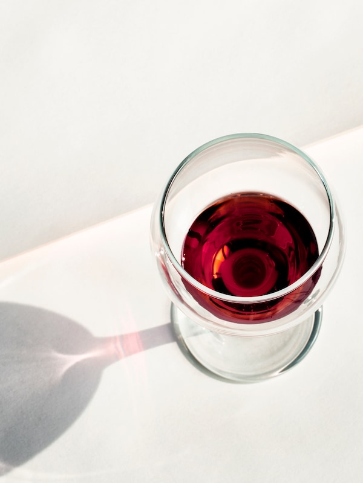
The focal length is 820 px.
Operator: whether the glass rim is farther from the viewer than the wine glass foot
(yes/no)
Robot: No.
Operator: Let me check the distance from the glass rim at [258, 297] to the red wine at [249, 256]. In metres, please. Just the number.
Robot: 0.072
Operator: The wine glass is how far from the camera in metres? Just the number.
Robot: 0.379
Operator: I want to know how far the wine glass at [247, 255] is from the wine glass foot at [244, 349]. In metres, please. Just the number.
Robot: 0.049
Operator: So how far away from us is the red wine in this picture in metres? Just the number.
Robot: 0.379
